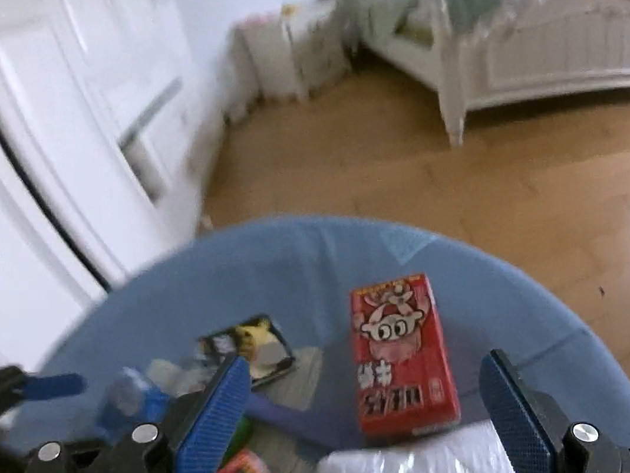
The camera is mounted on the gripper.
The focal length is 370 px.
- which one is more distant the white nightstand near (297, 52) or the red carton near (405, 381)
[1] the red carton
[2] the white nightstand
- [2] the white nightstand
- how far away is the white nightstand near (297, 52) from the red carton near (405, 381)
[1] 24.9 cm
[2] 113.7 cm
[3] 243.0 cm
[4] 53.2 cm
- [3] 243.0 cm
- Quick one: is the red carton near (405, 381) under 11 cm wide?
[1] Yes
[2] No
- [1] Yes
